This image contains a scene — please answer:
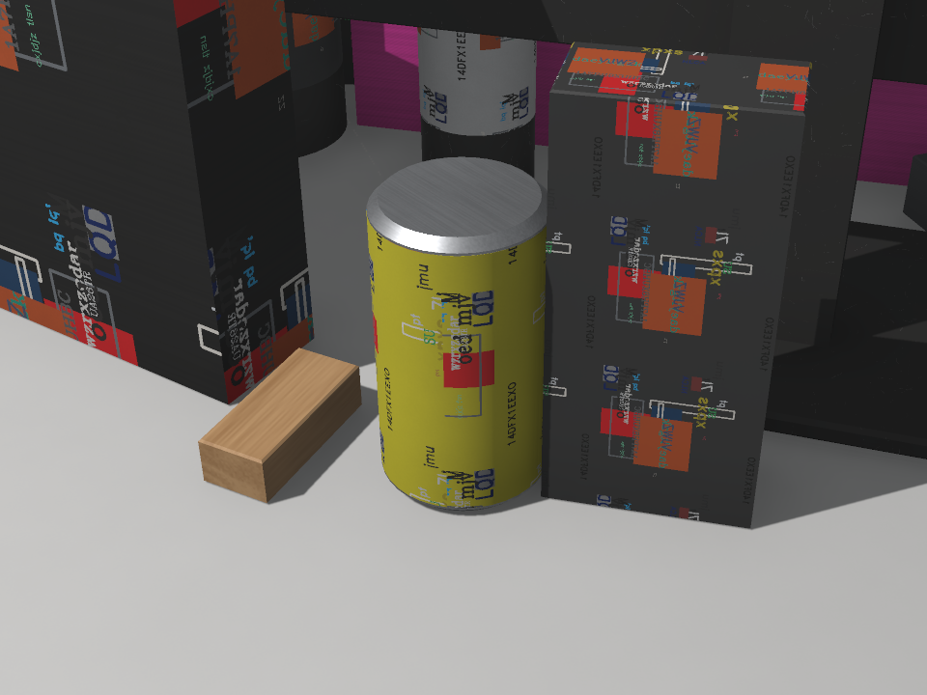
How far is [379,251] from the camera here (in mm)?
499

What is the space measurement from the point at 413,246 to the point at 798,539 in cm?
18.4

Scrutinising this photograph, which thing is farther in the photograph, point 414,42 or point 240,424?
point 414,42

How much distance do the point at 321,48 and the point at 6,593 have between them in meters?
0.365

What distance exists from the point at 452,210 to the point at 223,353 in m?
0.145

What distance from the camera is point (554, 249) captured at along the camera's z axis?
0.493 m

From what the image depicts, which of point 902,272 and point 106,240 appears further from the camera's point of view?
point 902,272

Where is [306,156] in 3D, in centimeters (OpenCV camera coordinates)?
(-8.7, -10.6, 79.5)

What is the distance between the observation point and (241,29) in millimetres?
542

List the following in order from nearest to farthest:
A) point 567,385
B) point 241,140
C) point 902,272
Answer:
point 567,385 < point 241,140 < point 902,272

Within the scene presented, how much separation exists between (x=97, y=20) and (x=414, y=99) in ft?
0.967

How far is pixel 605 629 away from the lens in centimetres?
50.1

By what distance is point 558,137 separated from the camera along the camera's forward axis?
46.8 cm

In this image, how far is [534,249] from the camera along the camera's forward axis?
49.5 centimetres

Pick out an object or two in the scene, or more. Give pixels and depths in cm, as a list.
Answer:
- block (280, 425): 56.3 cm
- box (665, 274): 48.7 cm

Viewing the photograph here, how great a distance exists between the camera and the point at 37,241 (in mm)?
629

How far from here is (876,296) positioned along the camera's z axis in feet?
2.143

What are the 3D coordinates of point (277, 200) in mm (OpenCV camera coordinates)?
(-77, -61, 594)
